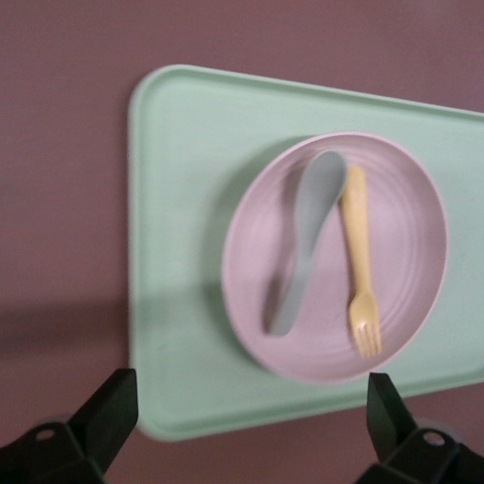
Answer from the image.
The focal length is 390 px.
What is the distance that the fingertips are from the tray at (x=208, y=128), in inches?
7.1 in

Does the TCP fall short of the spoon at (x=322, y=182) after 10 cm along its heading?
Yep

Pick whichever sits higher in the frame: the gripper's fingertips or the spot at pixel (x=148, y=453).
The gripper's fingertips

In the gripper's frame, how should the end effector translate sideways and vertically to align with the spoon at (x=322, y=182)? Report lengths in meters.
Right: 0.044 m / up: 0.099 m

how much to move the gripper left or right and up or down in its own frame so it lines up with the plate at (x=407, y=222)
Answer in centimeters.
Right: 12.3 cm / up: 6.7 cm

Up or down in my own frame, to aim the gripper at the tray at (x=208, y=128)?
Up

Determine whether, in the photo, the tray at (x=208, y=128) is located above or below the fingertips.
Above

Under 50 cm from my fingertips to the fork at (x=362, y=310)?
Yep

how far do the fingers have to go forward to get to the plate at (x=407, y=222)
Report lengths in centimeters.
18.1 cm

